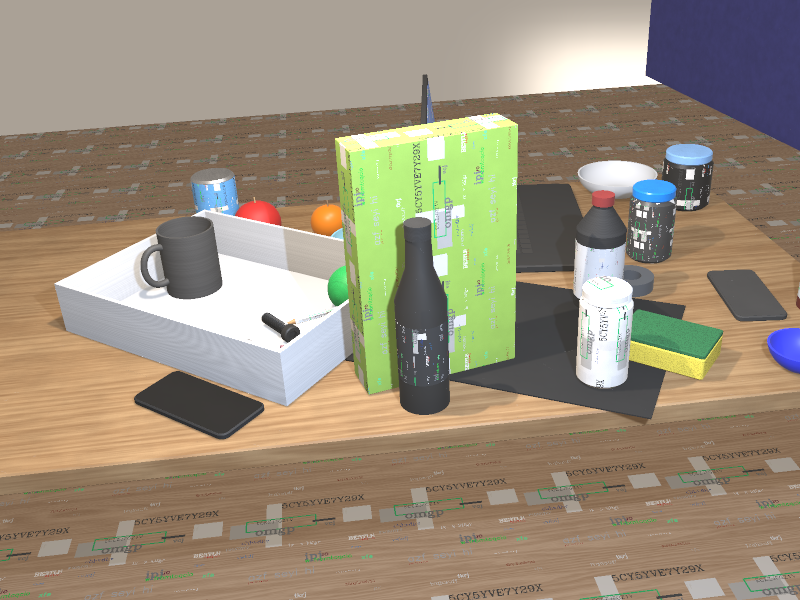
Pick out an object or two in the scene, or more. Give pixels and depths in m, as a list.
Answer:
- phone (199,404): 1.054 m

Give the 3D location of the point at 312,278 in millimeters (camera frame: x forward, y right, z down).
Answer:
(1352, -135, -33)

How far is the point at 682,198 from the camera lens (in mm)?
1511

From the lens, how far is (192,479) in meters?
2.40

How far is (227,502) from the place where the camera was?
7.582 ft

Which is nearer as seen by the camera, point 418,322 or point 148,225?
point 418,322

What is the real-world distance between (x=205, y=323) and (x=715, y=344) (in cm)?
68.2

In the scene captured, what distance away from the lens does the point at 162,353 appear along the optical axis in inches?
45.09

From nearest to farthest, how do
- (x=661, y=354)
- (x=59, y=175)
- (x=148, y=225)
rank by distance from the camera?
(x=661, y=354) → (x=148, y=225) → (x=59, y=175)

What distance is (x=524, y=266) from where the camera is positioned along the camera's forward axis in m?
1.33

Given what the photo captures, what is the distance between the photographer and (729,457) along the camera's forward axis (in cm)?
237.4

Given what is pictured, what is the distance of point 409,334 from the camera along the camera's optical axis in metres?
0.98

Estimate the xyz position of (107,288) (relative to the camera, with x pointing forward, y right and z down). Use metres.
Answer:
(1.289, -0.430, -0.017)

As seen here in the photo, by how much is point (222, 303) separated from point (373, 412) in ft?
1.21

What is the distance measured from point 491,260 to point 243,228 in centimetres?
50.5

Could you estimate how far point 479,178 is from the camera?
993mm

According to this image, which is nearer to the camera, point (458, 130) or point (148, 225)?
point (458, 130)

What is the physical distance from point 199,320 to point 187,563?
108.6 centimetres
